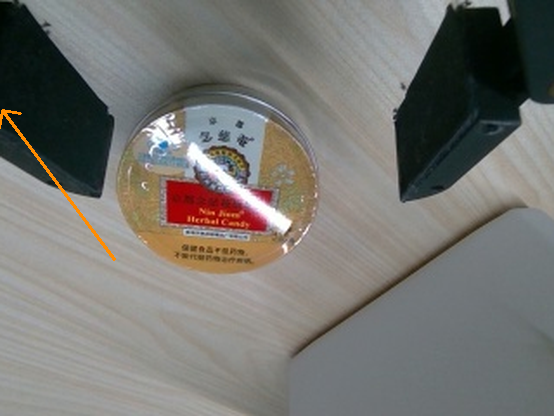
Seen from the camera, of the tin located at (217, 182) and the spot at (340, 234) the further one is the spot at (340, 234).
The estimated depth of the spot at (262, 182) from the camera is 0.13 metres.
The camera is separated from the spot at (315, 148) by 0.15 metres.
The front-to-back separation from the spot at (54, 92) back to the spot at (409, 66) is 0.05 metres.
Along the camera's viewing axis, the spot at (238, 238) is 0.14 metres out.
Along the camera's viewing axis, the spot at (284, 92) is 0.14 metres out.
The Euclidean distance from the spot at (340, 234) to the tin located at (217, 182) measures 0.07 metres.
